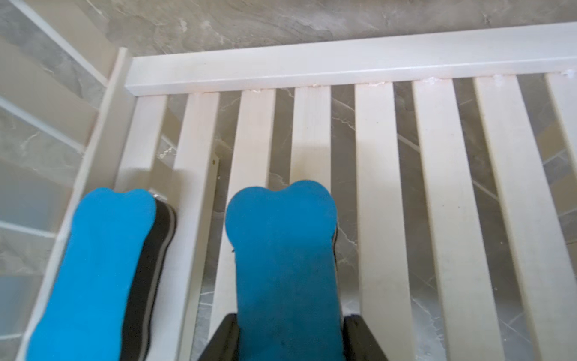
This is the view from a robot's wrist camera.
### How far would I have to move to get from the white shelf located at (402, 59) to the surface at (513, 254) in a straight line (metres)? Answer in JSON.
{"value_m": 0.095}

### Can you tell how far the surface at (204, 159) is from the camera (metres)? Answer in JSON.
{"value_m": 0.152}

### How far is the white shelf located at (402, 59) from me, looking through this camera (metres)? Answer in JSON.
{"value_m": 0.145}

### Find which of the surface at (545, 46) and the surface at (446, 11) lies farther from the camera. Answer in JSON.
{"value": "surface at (446, 11)"}

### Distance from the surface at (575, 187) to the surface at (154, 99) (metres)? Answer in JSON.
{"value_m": 0.212}

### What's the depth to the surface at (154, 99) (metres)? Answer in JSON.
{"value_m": 0.166}

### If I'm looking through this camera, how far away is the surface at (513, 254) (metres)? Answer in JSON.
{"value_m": 0.120}

